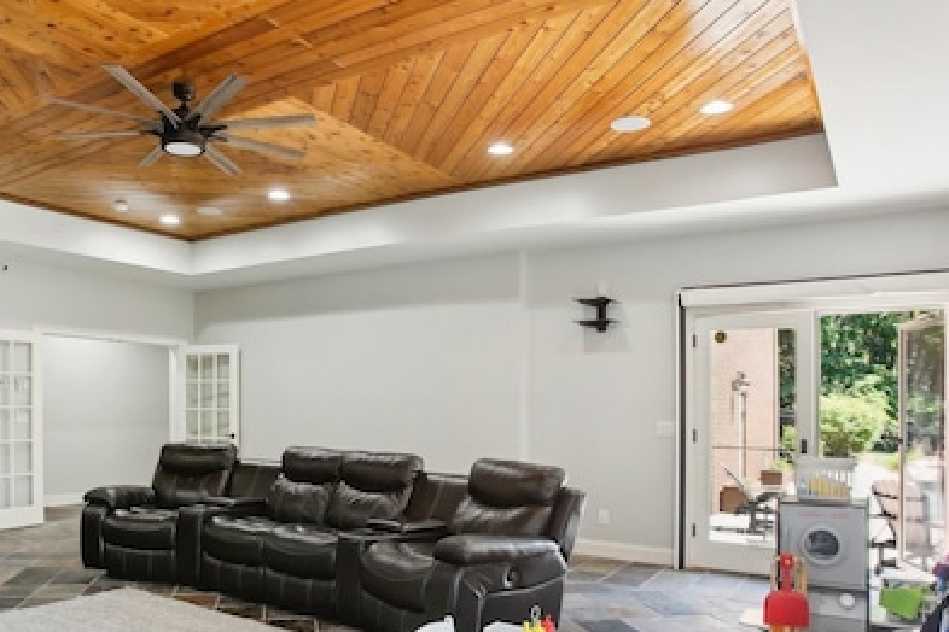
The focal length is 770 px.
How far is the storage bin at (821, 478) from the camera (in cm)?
332.8
